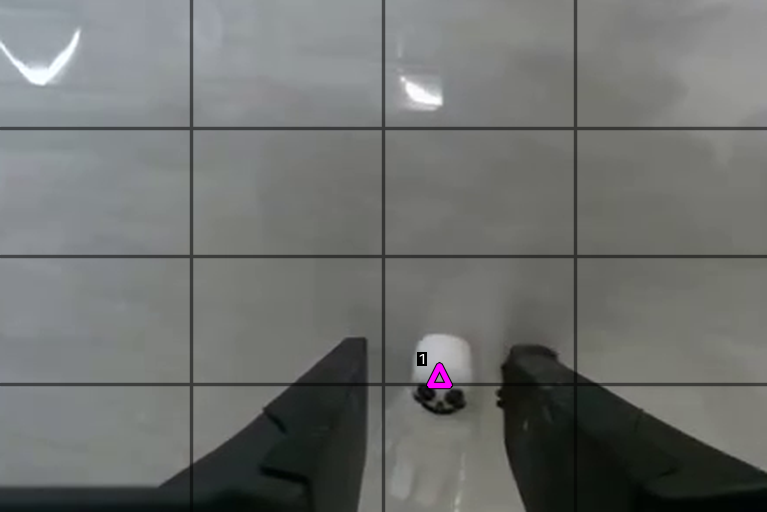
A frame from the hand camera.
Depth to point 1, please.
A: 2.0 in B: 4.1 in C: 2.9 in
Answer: B: 4.1 in
